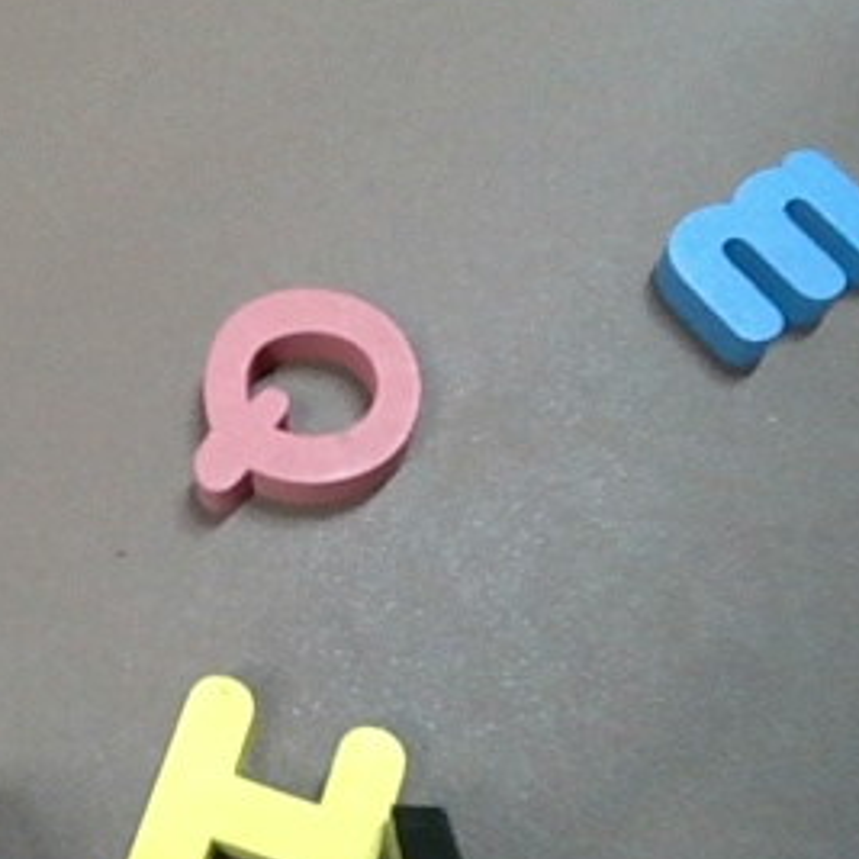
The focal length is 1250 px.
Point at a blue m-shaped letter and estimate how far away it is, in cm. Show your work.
Pixel: (751, 265)
Edges: (736, 195), (819, 317)
Apparent span = sqrt((819 - 736)^2 + (317 - 195)^2) = 148 px
Physical span ≈ 2.3 cm
Depth = focal length * physical span / apparent span = 1250 * 2.3 / 148 = 19.4 cm
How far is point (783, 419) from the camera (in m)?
0.188
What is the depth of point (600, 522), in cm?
18.0
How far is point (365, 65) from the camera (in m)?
0.219
